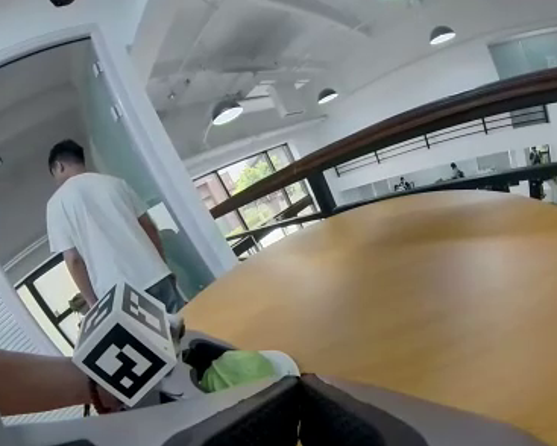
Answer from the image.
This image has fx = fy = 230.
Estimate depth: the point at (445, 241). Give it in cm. 32.9 cm
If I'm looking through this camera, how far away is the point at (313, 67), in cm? 597.0 cm
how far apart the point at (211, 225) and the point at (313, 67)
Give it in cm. 652.9 cm
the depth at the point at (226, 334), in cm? 41.0 cm
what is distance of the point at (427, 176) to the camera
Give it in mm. 5502 mm
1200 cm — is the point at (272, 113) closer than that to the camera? yep
